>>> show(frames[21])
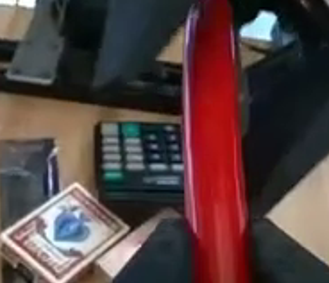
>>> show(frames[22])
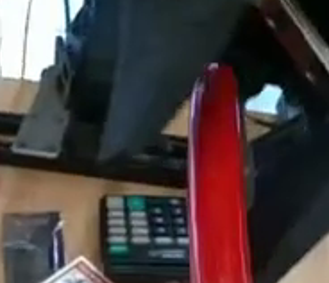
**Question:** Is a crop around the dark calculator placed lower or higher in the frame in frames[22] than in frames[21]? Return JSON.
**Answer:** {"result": "lower"}

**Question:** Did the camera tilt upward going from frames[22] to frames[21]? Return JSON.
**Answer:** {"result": "no"}

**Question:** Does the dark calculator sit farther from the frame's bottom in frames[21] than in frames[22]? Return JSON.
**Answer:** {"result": "yes"}

